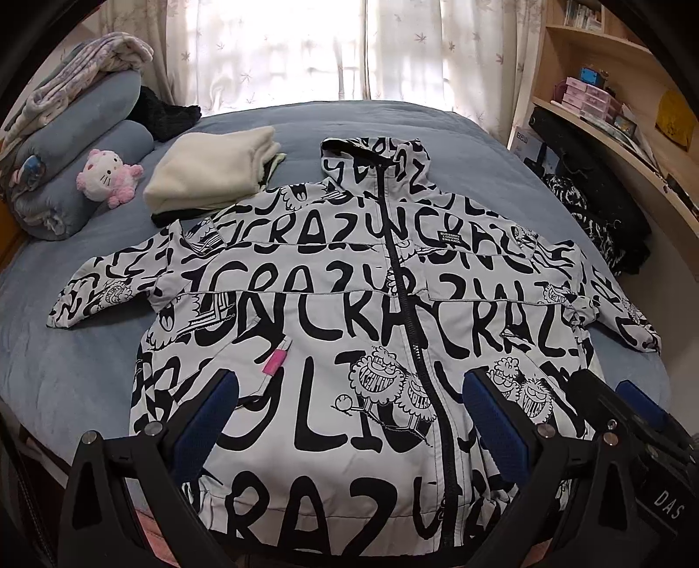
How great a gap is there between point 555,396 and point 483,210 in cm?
41.0

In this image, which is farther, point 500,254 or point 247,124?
point 247,124

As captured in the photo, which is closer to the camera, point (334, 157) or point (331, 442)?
point (331, 442)

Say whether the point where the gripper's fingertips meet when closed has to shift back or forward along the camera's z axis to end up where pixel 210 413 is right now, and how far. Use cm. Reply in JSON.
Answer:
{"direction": "back", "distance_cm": 4.8}

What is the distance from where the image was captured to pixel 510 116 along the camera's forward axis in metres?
0.98

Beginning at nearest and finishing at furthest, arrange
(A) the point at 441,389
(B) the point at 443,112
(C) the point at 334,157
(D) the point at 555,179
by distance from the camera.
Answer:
1. (A) the point at 441,389
2. (C) the point at 334,157
3. (D) the point at 555,179
4. (B) the point at 443,112

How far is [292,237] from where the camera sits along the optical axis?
430 mm

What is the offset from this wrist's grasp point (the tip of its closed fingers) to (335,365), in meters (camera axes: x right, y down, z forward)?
(-0.013, 0.036, 0.140)

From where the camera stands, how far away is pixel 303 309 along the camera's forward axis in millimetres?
331

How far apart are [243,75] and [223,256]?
1241mm

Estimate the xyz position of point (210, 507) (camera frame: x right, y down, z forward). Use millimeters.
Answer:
(-122, 187, 159)

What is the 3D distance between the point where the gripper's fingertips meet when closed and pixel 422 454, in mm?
140

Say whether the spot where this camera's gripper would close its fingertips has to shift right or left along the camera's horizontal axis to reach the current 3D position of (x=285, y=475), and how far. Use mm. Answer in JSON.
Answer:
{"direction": "left", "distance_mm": 51}

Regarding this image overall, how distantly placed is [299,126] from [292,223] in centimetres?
59.7

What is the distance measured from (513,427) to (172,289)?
0.40 metres

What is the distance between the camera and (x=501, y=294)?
1.156 feet

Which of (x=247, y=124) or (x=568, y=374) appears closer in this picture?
(x=568, y=374)

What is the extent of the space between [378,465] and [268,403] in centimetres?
12.2

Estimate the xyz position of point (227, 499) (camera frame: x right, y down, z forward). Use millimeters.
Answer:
(-105, 177, 167)

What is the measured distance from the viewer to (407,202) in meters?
0.50

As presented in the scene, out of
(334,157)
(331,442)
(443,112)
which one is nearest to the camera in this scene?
(331,442)

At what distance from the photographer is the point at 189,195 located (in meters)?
0.45

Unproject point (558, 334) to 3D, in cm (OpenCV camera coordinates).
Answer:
(30.4, 5.5, 29.8)

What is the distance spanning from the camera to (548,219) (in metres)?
0.52

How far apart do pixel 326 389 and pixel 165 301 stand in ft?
0.84

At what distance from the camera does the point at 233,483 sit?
17.5 centimetres

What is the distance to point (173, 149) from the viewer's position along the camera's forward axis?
497mm
